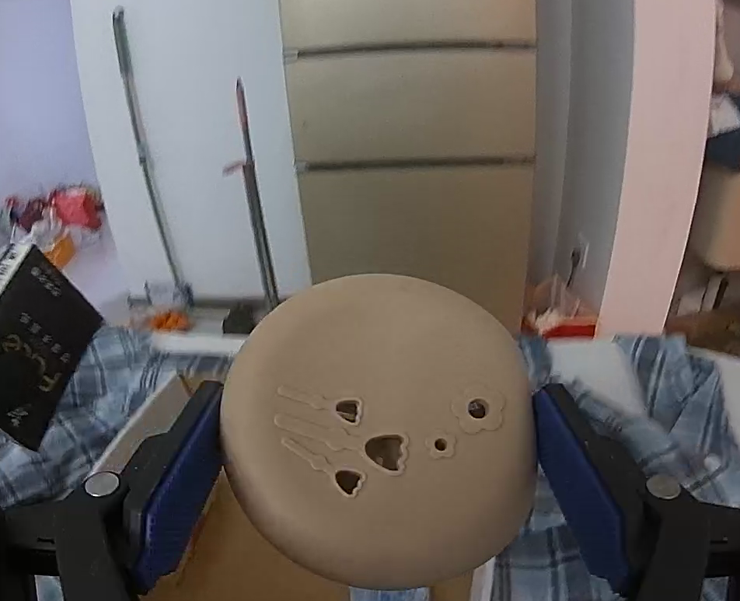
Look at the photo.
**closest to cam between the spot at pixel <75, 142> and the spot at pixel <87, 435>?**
the spot at pixel <87, 435>

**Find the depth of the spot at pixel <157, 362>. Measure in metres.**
approx. 0.411 m

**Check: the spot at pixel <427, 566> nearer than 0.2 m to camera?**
yes

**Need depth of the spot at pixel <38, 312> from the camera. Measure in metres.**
approx. 0.142 m

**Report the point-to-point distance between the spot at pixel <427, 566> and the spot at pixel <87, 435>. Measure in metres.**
approx. 0.347 m

